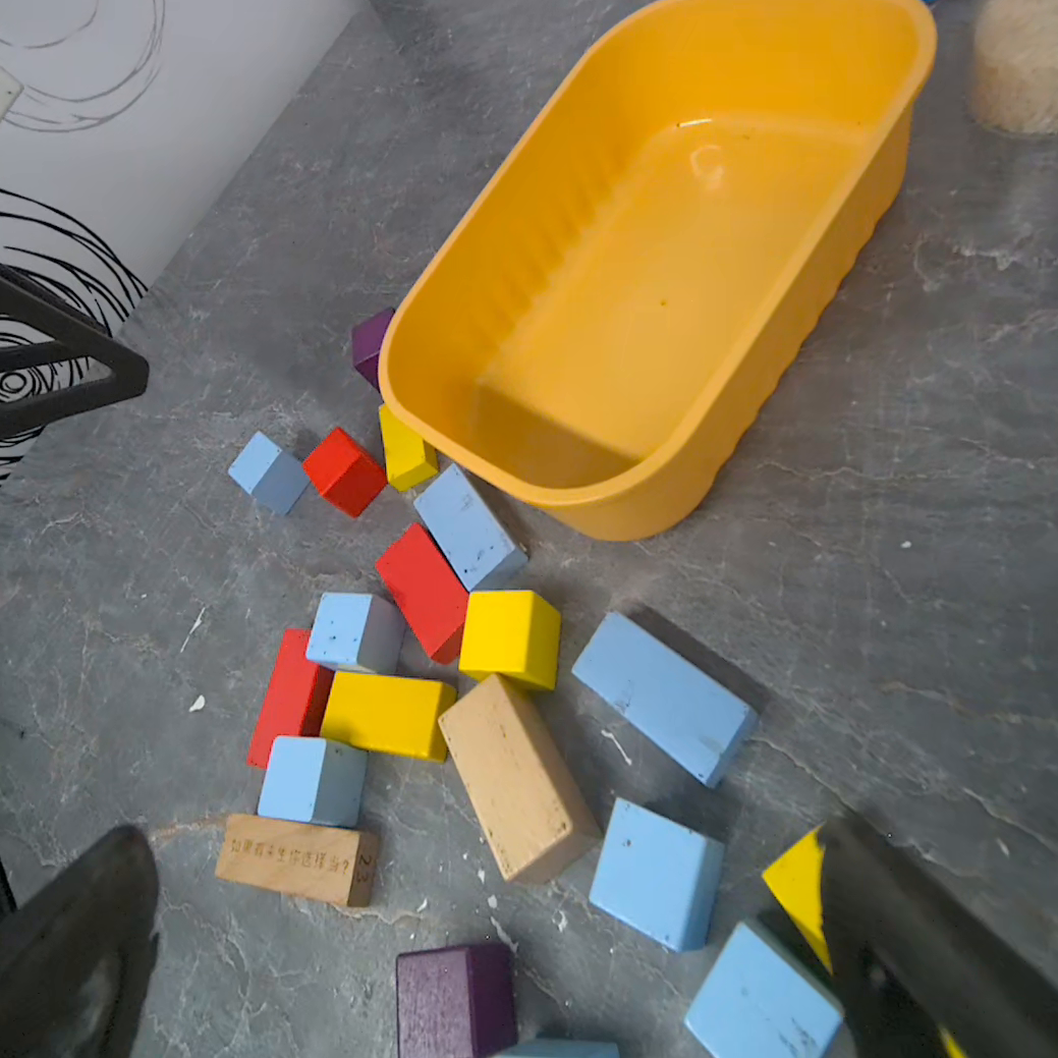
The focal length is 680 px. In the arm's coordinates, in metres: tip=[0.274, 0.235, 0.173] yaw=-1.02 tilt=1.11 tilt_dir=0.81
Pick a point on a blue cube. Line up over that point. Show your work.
Blue cube: pixel (658, 872)
Going straight down, the gripper lands at: (710, 905)
Error right in the image ≈ -0.011 m
Error up in the image ≈ 0.008 m
Image right, in the arm's axes = (cos(yaw), sin(yaw)) = (cos(-1.02), sin(-1.02)) = (0.523, -0.852)
Image up, in the arm's axes = (-sin(yaw), cos(yaw)) = (0.852, 0.523)
Move = error right × image right + error up × image up = -0.011 × (0.523, -0.852) + 0.008 × (0.852, 0.523) = (0.001, 0.014) m
Goal = tip + move = (0.274, 0.235) + (0.001, 0.014) = (0.275, 0.249) m
Length of the move = √(0.001² + 0.014²) = 0.014 m
Lined up before the move (within 0.02 m)? 0.014 < 0.02, so yes
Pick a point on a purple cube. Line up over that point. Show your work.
Purple cube: pixel (454, 987)
Going straight down, the gripper lands at: (710, 905)
Error right in the image ≈ -0.082 m
Error up in the image ≈ -0.020 m
Image right, in the arm's axes = (cos(yaw), sin(yaw)) = (cos(-1.02), sin(-1.02)) = (0.523, -0.852)
Image up, in the arm's axes = (-sin(yaw), cos(yaw)) = (0.852, 0.523)
Move = error right × image right + error up × image up = -0.082 × (0.523, -0.852) + (-0.020) × (0.852, 0.523) = (-0.060, 0.059) m
Goal = tip + move = (0.274, 0.235) + (-0.060, 0.059) = (0.214, 0.294) m
Length of the move = √((-0.060)² + 0.059²) = 0.084 m
Lined up before the move (within 0.02 m)? 0.084 ≥ 0.02, so no
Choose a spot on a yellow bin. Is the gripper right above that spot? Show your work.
Yellow bin: pixel (610, 312)
Going straight down, the gripper lands at: (710, 905)
Error right in the image ≈ -0.011 m
Error up in the image ≈ 0.242 m
Image right, in the arm's axes = (cos(yaw), sin(yaw)) = (cos(-1.02), sin(-1.02)) = (0.523, -0.852)
Image up, in the arm's axes = (-sin(yaw), cos(yaw)) = (0.852, 0.523)
Move = error right × image right + error up × image up = -0.011 × (0.523, -0.852) + 0.242 × (0.852, 0.523) = (0.200, 0.136) m
Goal = tip + move = (0.274, 0.235) + (0.200, 0.136) = (0.474, 0.371) m
Length of the move = √(0.200² + 0.136²) = 0.242 m
Lined up (within 0.02 m)? 0.242 ≥ 0.02, so no
